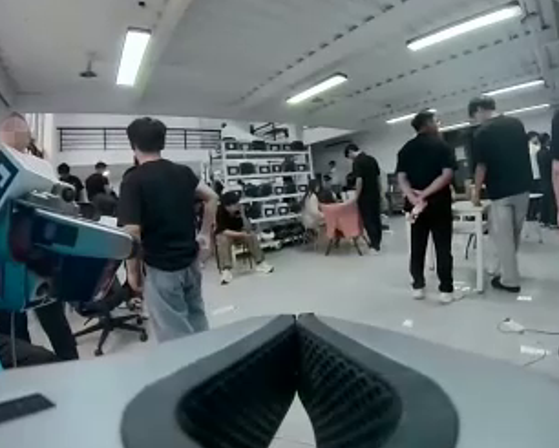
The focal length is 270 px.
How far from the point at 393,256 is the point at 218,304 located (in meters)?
2.532

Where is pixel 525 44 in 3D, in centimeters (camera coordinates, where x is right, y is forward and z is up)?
(366.0, 269.7, 255.6)

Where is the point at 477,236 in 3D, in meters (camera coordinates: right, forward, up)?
(1.758, 2.150, -0.157)

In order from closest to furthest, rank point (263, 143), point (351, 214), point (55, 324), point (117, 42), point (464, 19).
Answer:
point (55, 324), point (464, 19), point (117, 42), point (351, 214), point (263, 143)

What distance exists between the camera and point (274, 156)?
5.237 meters

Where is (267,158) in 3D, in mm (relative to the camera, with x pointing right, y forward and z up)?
(-234, 5177, 1249)

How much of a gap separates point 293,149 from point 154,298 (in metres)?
4.556

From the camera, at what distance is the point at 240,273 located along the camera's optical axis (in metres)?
4.136

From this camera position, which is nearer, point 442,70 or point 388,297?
point 388,297

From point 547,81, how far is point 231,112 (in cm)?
619.3

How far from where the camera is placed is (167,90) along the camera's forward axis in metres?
4.144

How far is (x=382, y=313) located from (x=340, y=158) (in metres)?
3.885

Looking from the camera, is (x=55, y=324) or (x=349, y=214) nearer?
(x=55, y=324)

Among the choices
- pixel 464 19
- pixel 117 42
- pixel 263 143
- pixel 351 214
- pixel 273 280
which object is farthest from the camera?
pixel 263 143

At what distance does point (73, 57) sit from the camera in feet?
8.489

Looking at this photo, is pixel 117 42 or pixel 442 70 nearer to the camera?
pixel 117 42

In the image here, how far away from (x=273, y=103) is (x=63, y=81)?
11.656 feet

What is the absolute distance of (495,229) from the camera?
208.5 cm

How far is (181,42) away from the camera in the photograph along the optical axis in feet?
9.055

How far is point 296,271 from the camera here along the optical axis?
12.908 ft

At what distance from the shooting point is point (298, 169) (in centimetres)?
547.7

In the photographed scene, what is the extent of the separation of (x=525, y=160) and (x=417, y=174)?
97.5cm

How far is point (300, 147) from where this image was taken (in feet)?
17.933
